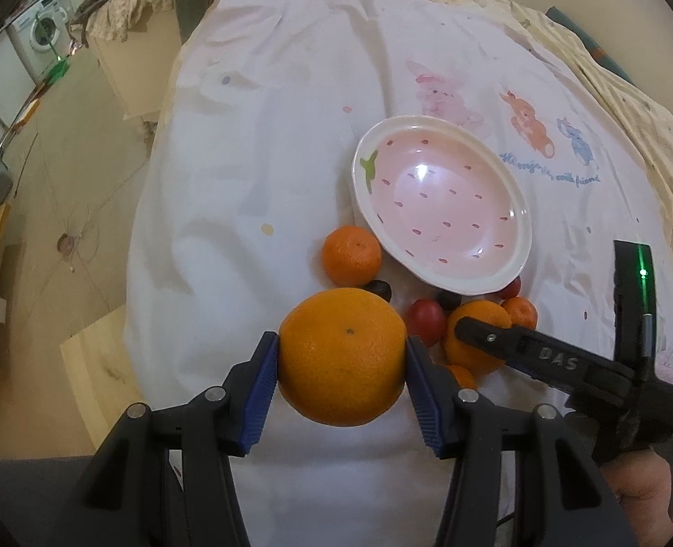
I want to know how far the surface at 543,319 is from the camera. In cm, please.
23.4 centimetres.
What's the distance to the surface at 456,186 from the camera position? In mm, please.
274 millimetres.
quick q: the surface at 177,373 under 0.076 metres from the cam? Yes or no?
No.
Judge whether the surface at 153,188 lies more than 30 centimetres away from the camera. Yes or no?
No.
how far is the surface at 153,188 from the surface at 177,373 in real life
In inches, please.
6.9 inches.
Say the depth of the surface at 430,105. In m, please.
0.301 metres.
